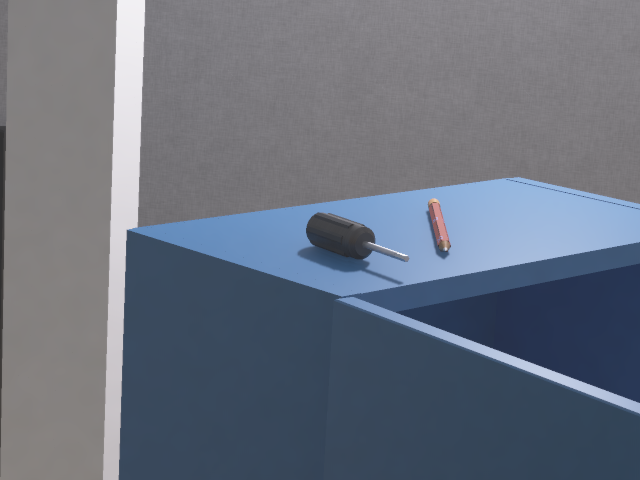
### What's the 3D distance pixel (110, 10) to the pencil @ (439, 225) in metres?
1.81 metres

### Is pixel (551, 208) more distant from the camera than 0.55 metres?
Yes

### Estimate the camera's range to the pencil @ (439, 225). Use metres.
1.19 metres

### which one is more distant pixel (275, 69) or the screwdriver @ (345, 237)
Pixel (275, 69)

